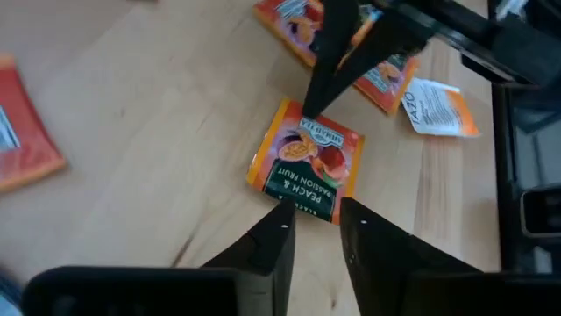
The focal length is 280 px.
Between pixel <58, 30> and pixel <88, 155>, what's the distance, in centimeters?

Just about 7.5 cm.

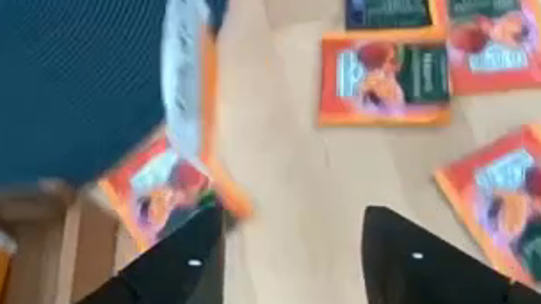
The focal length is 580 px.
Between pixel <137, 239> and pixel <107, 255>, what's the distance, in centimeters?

Just about 2.0 cm.

